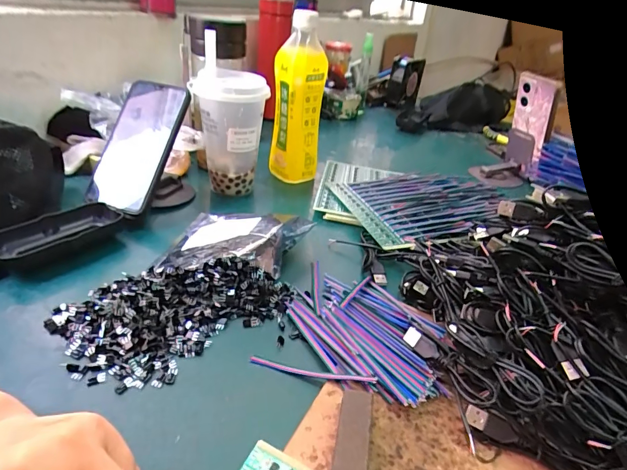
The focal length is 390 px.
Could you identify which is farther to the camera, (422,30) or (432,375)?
(422,30)

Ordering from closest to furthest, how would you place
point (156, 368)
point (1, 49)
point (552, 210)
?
point (156, 368) < point (552, 210) < point (1, 49)

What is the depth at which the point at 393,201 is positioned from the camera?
0.516 metres

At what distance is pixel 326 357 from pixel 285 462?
3.37 inches

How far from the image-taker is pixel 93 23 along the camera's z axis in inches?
20.73

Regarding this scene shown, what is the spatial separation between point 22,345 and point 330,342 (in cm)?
23.0

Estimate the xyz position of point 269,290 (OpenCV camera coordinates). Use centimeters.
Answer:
(-4.0, 5.0, 35.6)

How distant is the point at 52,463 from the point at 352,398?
0.546 feet

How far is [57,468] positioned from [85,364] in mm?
137

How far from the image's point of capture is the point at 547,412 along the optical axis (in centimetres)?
24.5

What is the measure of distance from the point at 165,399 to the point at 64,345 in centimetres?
9.4

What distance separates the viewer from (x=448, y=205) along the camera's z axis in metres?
0.521

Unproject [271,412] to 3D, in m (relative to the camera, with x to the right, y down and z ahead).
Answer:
(-0.029, 0.120, 0.266)

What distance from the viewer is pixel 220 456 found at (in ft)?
0.783

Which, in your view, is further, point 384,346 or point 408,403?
point 384,346

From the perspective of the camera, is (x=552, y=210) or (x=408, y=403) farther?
(x=552, y=210)

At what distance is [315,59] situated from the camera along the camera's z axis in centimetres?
47.7

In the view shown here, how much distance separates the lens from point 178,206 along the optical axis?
489mm

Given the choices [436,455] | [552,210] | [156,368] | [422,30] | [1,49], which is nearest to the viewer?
[436,455]

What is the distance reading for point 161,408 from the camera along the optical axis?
262mm

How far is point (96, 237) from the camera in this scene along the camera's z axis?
0.390 metres

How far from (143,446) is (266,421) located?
0.075 m

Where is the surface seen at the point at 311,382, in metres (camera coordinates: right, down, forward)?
(-0.001, 0.109, 0.289)
